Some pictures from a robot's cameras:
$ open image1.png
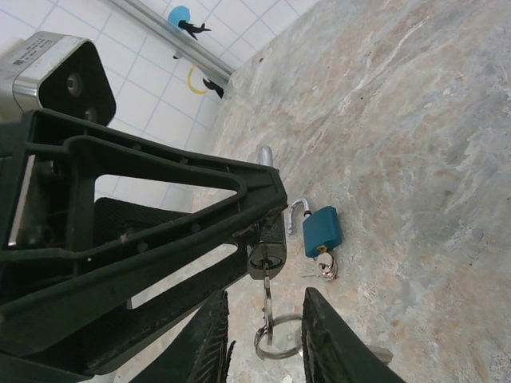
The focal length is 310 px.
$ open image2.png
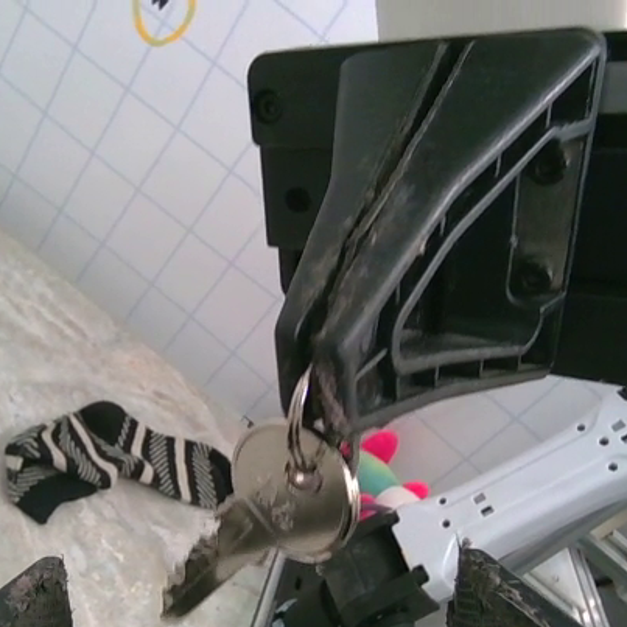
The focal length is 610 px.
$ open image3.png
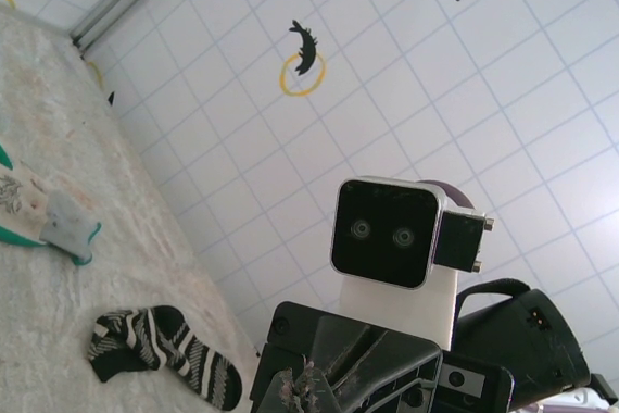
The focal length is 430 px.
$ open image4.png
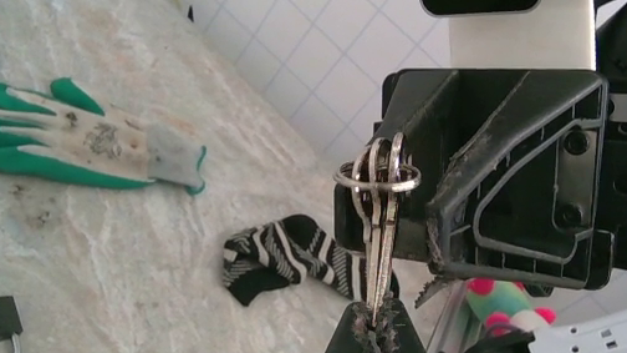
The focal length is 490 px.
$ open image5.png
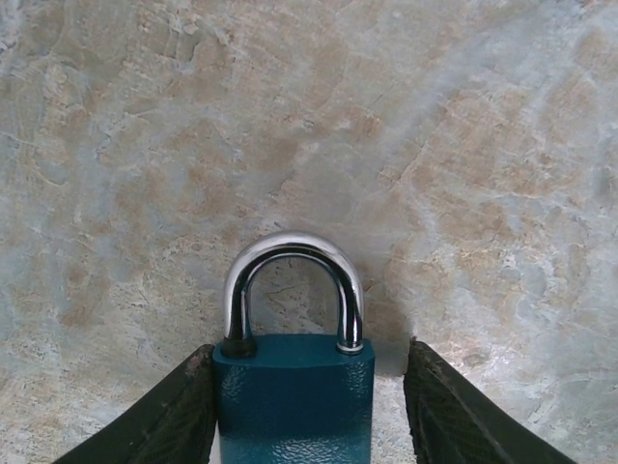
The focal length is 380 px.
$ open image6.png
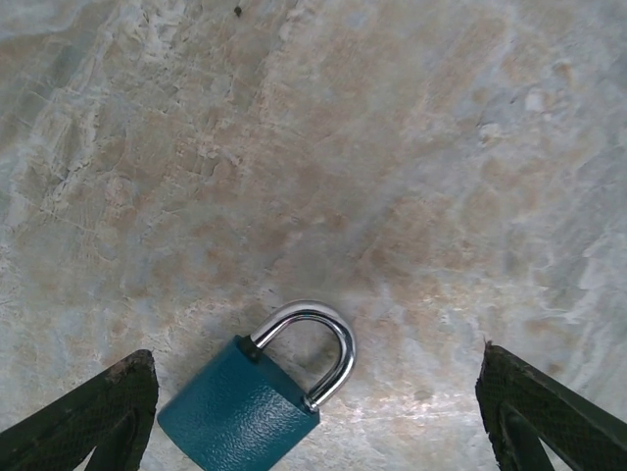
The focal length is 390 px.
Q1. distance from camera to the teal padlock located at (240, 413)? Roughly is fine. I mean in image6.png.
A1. Estimated at 11 cm.

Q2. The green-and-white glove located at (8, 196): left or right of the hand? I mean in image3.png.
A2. I'd say left.

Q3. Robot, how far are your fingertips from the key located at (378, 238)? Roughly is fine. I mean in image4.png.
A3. 2 cm.

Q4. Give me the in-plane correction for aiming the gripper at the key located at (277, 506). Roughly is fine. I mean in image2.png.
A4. Needs 0 cm right and 2 cm up to point at the key located at (277, 506).

